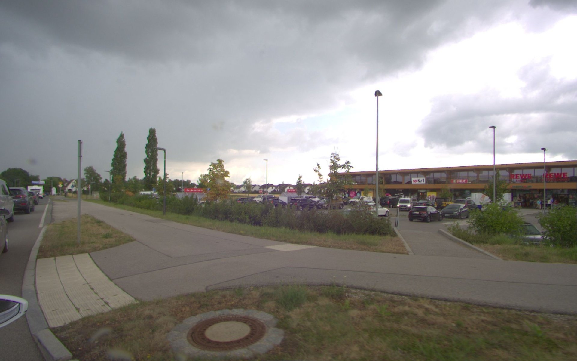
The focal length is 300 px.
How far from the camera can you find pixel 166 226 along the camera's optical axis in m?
12.5

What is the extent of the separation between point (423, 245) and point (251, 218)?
33.8 feet

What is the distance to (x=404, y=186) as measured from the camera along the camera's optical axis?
67.9 meters

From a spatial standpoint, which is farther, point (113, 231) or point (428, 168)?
point (428, 168)

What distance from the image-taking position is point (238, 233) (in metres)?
10.3

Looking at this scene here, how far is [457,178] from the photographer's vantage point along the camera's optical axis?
66.9 meters

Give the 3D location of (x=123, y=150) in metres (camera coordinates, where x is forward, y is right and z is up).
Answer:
(71.19, -39.87, 8.17)

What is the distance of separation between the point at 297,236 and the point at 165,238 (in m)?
4.02

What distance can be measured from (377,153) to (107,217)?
15683 millimetres

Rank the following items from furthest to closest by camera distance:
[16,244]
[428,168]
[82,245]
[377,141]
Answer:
[428,168] > [377,141] > [16,244] > [82,245]

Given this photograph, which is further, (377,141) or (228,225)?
(377,141)

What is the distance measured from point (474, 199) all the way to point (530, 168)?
21.3 metres

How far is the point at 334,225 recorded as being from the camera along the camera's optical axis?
11840 mm

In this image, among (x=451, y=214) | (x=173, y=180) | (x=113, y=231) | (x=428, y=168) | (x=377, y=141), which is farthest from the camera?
(x=428, y=168)

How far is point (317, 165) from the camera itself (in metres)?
15.0

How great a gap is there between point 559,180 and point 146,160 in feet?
278

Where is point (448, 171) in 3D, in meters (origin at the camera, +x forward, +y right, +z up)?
(67.78, 36.66, 3.27)

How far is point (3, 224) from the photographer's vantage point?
5.94 meters

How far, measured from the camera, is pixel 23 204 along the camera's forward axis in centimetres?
1797

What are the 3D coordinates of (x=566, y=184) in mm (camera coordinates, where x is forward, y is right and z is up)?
(46871, 44029, 211)

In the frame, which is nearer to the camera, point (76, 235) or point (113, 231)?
point (76, 235)

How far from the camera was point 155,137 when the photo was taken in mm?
75378

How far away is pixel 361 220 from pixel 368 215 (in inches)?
21.6
